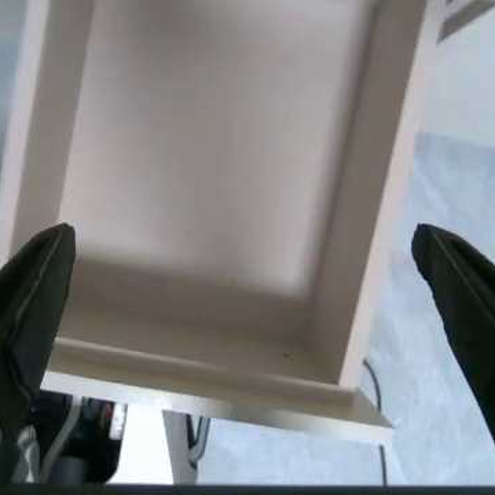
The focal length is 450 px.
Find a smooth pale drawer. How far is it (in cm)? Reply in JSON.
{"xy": [216, 179], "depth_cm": 55.6}
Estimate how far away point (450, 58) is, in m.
0.490
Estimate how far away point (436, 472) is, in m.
1.096
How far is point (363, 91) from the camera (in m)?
0.518
